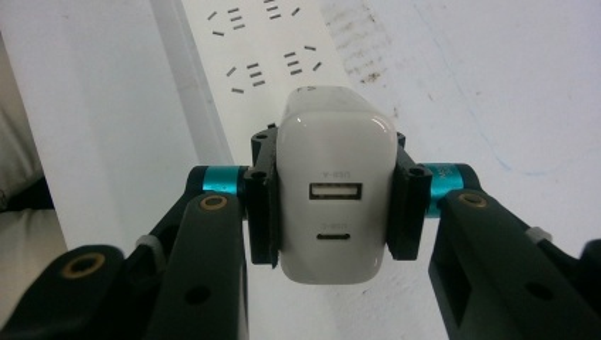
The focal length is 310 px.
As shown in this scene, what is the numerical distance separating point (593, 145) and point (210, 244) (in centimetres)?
29.9

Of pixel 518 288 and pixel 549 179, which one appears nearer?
pixel 518 288

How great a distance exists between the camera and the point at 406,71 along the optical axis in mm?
235

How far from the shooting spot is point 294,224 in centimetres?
9.3

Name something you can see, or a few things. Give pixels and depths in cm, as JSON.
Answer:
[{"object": "strip", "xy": [241, 50], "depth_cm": 19.9}, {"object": "white USB charger", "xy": [335, 186], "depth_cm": 8.8}]

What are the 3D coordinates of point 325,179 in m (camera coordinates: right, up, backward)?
(0.007, -0.003, -0.088)

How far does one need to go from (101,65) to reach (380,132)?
0.226 m

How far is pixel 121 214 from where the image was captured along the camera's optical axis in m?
0.206

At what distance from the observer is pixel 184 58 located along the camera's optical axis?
0.227 m

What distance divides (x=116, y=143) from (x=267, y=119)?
11.0 cm

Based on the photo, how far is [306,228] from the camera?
0.306 feet

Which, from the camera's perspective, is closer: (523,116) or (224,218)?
(224,218)

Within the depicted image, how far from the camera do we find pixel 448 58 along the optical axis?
239 mm

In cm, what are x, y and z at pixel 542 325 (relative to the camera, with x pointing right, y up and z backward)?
(3.5, -2.3, -4.5)

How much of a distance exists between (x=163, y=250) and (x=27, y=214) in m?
0.408

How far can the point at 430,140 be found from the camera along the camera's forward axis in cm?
22.7

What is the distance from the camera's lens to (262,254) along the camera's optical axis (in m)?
0.090

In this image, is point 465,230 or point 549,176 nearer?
point 465,230
